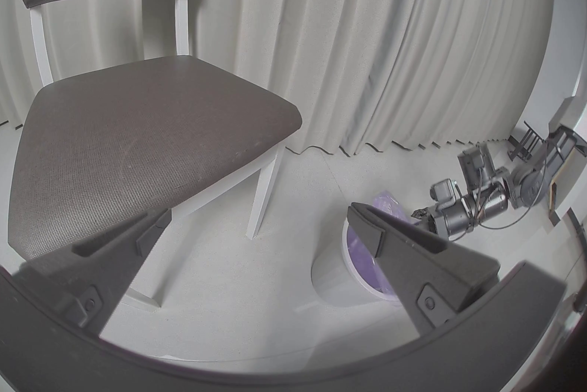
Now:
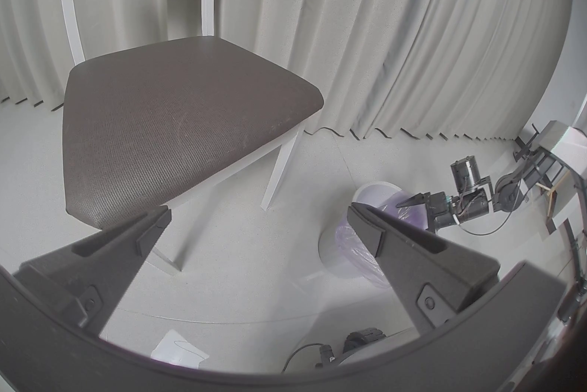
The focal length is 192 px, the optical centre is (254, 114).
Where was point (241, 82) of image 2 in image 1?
[206, 103]
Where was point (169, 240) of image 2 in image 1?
[147, 274]
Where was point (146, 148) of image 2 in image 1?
[86, 181]
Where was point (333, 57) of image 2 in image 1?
[316, 73]
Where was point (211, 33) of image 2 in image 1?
[187, 52]
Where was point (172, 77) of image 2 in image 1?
[132, 99]
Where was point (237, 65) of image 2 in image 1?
[206, 84]
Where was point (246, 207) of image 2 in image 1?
[230, 236]
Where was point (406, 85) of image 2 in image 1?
[394, 96]
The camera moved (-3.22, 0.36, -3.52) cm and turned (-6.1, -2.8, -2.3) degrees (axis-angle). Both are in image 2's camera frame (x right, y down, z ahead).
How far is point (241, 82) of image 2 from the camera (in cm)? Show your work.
Same point in image 1: (206, 103)
Lens distortion: small
Corrected for the turn = (206, 103) rotated by (6.1, 2.8, 2.3) degrees = (216, 81)
Parallax in x = 216 - 241 = -25 px
Pixels from centre = 216 - 254 = -38 px
Depth = (focal length · move right - pixels from centre · move ahead) / parallax = (192 · (-3.22) - (-38) · (-3.52)) / (-25) = (-618.24 - 133.76) / (-25) = -752 / (-25) = 30.1 cm
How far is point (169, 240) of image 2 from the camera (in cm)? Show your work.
Same point in image 1: (147, 274)
Lens distortion: too large to triangulate
Depth by eye ≈ 46.6 cm
